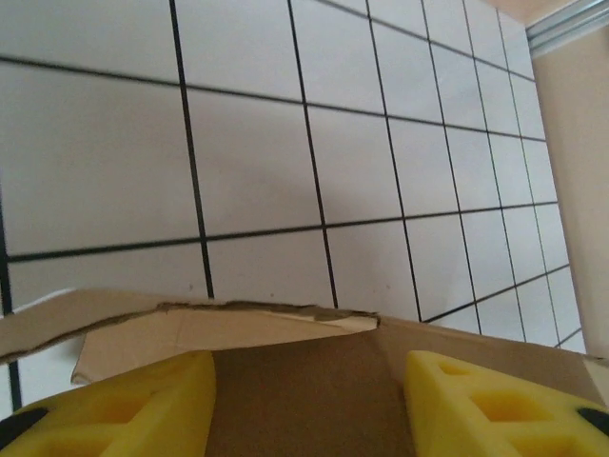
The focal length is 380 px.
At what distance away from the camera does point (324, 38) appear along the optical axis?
12.79 inches

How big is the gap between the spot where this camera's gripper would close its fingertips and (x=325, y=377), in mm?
5

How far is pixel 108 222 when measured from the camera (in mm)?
205

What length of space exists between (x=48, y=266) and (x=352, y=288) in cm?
20.8

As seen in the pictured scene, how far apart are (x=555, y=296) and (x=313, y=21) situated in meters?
0.503

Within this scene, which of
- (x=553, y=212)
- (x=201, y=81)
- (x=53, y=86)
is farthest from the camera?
(x=553, y=212)

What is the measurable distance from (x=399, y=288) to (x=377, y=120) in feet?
0.514

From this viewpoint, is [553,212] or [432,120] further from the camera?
[553,212]

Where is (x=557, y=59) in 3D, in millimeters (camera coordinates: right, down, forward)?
(421, -283, 616)

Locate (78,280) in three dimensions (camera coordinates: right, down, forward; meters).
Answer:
(-0.116, 0.026, 0.193)

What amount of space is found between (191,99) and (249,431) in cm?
21.3

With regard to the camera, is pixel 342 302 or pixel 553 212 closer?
pixel 342 302

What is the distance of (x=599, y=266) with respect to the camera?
58.9 cm

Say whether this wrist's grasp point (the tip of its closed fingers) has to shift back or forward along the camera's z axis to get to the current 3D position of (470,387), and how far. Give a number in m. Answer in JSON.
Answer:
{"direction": "back", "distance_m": 0.022}

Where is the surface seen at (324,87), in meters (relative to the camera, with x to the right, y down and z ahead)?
(0.019, -0.121, 0.318)

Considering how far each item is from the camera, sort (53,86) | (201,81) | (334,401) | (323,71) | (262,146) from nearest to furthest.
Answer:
(334,401), (53,86), (201,81), (262,146), (323,71)

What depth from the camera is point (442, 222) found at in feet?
1.296

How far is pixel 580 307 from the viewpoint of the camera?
59.9 cm

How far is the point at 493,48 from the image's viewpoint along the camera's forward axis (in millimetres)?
528

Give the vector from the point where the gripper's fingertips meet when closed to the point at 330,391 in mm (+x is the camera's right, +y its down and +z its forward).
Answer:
(6, 6, -1)

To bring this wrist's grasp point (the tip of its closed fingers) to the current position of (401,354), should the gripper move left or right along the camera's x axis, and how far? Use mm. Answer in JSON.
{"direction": "right", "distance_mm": 26}

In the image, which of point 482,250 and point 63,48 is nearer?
point 63,48

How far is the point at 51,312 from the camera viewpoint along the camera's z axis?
0.184m

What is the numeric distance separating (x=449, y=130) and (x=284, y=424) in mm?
412

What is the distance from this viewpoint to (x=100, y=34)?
215 millimetres

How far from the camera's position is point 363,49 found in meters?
0.354

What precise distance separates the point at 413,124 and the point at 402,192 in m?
0.080
